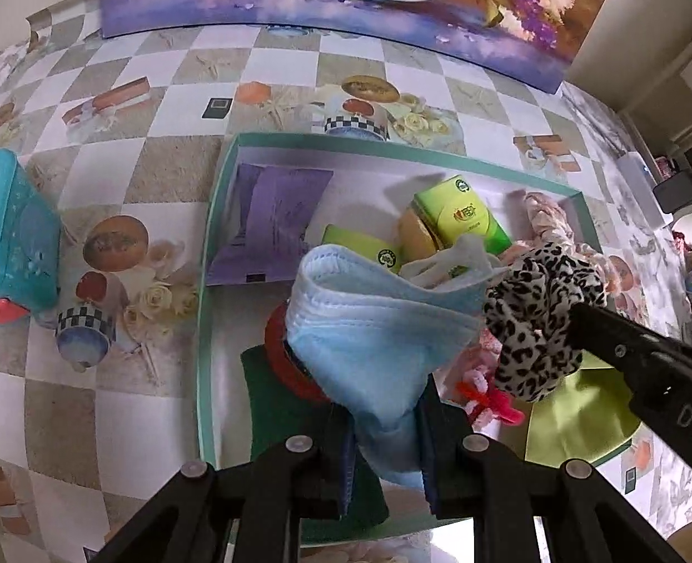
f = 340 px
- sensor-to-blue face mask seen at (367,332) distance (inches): 3.6
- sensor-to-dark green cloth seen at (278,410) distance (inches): 5.7
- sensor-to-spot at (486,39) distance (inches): 12.0
